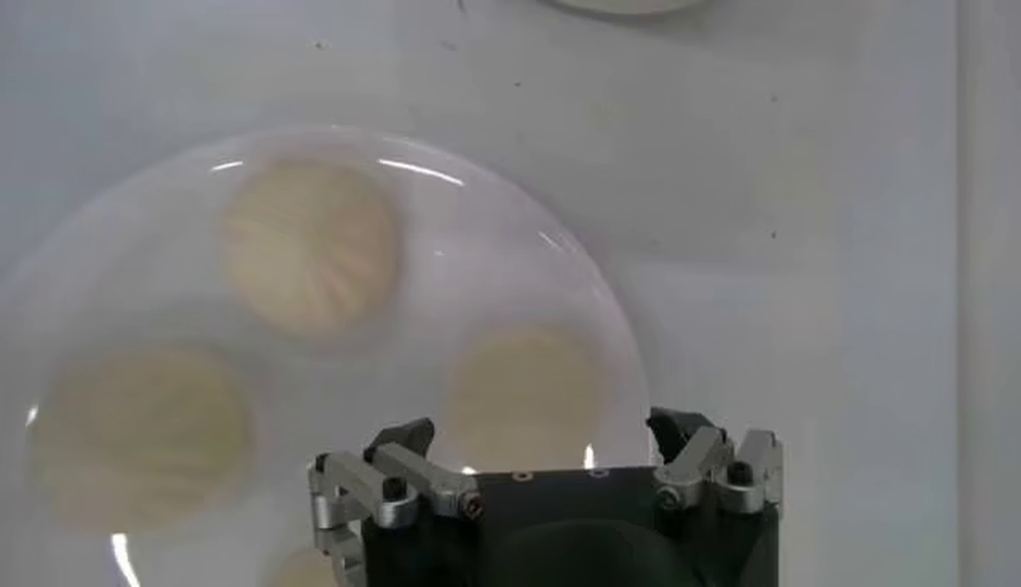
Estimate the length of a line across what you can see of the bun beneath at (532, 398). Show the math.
Physical span ≈ 8.1 cm
Edge pixels: (453, 398), (600, 398)
Apparent span = 600 - 453 = 147 px
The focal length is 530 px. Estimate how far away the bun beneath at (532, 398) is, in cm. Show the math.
Depth = focal length × physical span / apparent span = 530 × 8.1 / 147 = 29.2 cm
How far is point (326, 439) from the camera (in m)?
0.264
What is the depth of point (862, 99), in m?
0.376
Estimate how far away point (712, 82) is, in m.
0.346
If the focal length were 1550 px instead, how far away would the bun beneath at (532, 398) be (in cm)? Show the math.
Depth = focal length × physical span / apparent span = 1550 × 8.1 / 147 = 85.4 cm
